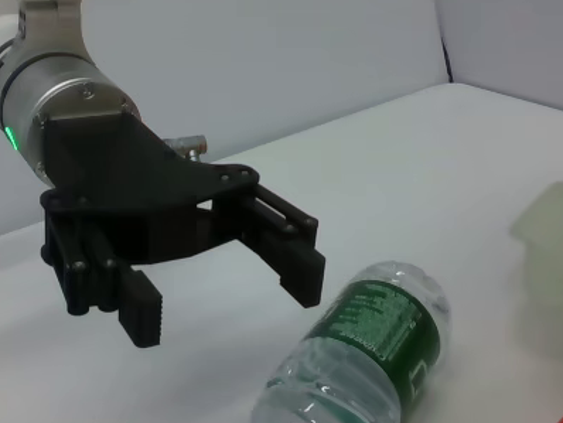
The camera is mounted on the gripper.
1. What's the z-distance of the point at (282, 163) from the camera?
83.4 centimetres.
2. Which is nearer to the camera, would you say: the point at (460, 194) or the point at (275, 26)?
The point at (460, 194).
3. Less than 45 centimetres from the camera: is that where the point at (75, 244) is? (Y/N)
Y.
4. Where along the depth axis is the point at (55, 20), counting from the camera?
40.2 centimetres.
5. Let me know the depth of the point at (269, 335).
54.3 centimetres.
